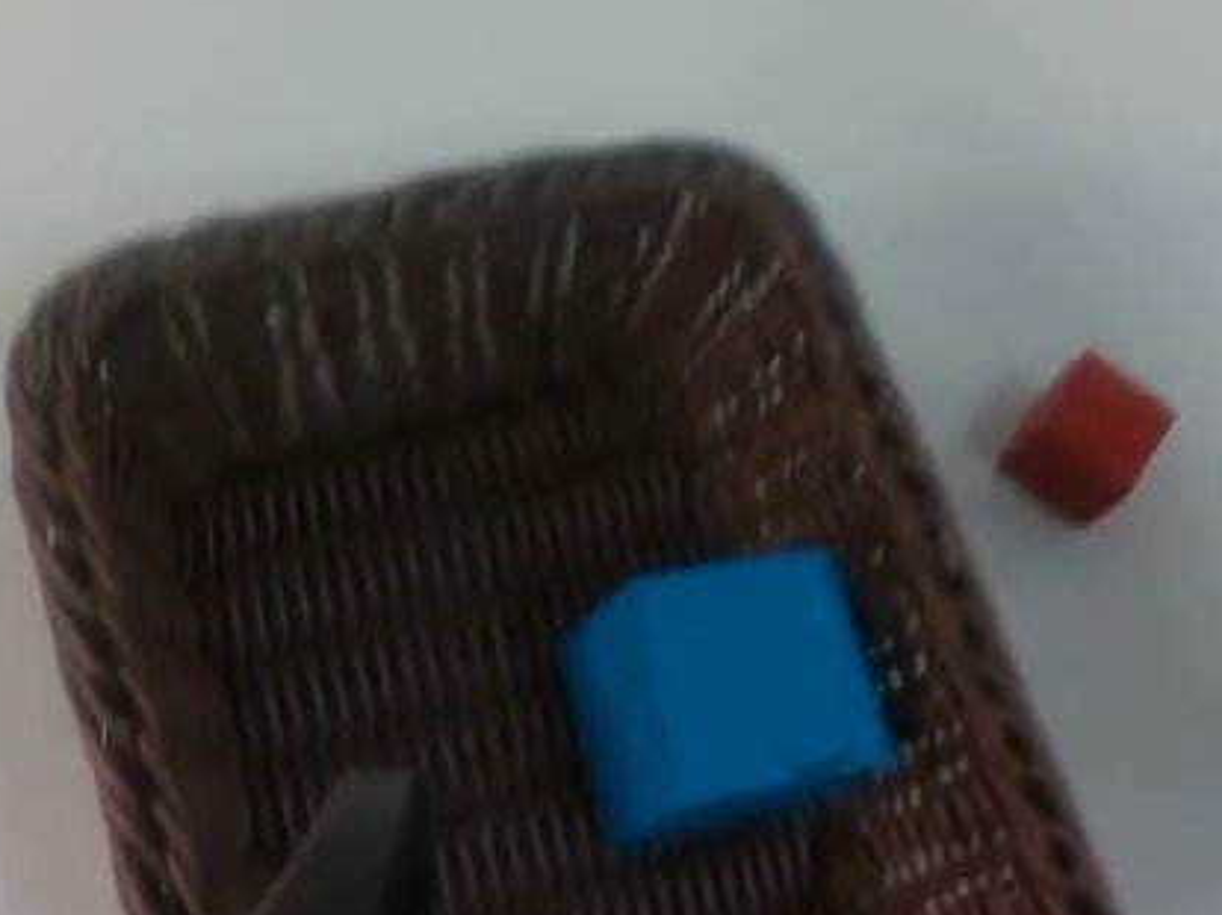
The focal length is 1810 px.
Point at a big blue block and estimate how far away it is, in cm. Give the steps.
Location: (718, 683)
Edge pixels: (577, 728), (860, 654)
Size in the image = √((860 - 577)² + (728 - 654)²) = 293 px
Real size ≈ 6.8 cm
Depth = focal length · real size / size in the image = 1810 · 6.8 / 293 = 42.0 cm
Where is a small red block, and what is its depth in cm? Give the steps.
Location: (1084, 441)
Edge pixels: (1043, 500), (1131, 382)
Size in the image = √((1131 - 1043)² + (500 - 382)²) = 147 px
Real size ≈ 3.8 cm
Depth = focal length · real size / size in the image = 1810 · 3.8 / 147 = 46.8 cm
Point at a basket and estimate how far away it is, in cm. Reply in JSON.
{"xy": [343, 450], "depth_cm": 44.9}
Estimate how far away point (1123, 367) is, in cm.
51.4
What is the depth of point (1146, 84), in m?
0.56
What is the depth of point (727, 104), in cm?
52.4
